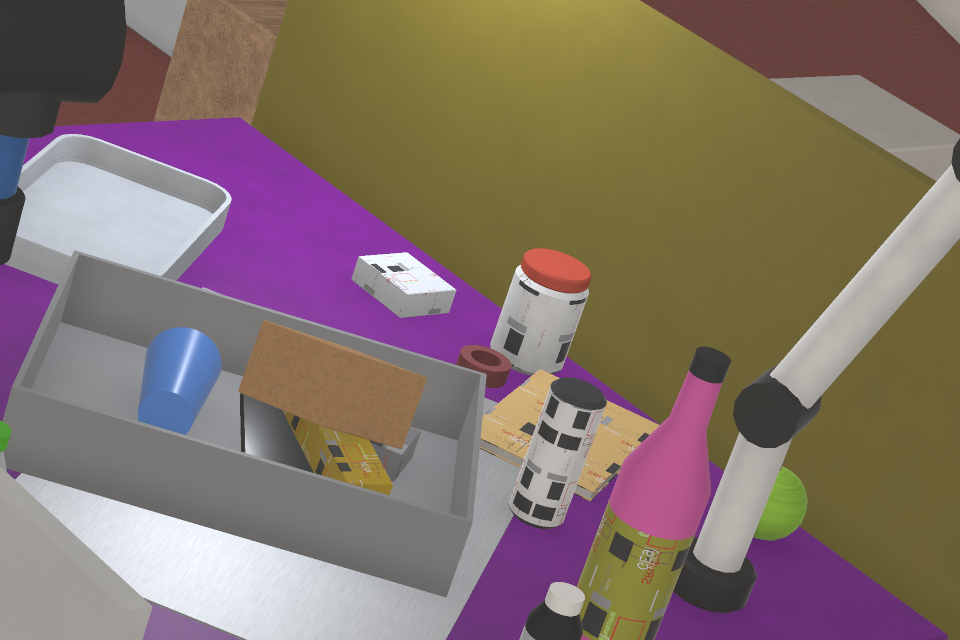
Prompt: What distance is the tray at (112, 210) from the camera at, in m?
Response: 2.91m

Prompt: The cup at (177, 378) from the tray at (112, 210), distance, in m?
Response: 0.48m

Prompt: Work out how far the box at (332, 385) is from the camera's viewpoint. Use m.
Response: 2.42m

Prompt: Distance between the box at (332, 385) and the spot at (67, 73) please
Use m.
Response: 0.47m

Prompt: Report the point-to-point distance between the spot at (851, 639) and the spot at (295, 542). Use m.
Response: 0.53m

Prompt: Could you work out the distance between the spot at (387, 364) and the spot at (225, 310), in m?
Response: 0.24m

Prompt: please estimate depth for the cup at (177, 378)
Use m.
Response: 2.48m

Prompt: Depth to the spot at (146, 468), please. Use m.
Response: 2.37m

